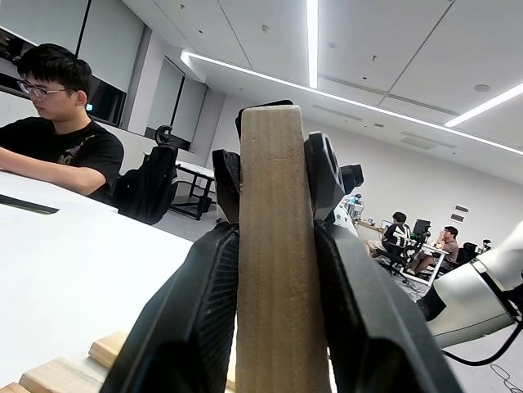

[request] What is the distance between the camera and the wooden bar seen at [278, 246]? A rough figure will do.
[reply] 87 mm
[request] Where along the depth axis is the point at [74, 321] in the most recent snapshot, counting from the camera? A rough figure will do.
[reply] 315 mm
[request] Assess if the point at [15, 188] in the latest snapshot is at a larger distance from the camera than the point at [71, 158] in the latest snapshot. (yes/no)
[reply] no
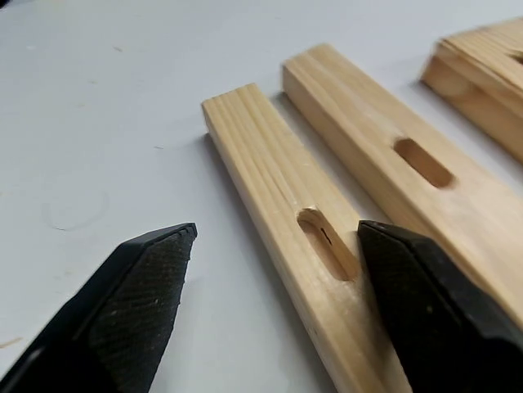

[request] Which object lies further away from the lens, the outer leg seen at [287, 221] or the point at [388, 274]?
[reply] the outer leg seen at [287, 221]
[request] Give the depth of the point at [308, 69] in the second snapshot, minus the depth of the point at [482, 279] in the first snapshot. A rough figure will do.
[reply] -135 mm
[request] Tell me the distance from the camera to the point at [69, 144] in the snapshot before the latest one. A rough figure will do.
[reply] 968 mm
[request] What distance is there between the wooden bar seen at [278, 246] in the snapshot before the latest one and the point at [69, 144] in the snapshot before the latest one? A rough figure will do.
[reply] 1212 mm
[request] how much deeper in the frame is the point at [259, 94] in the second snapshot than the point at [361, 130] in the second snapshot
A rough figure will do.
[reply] 24 mm
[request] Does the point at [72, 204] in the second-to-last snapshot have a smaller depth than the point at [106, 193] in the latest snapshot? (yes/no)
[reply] no
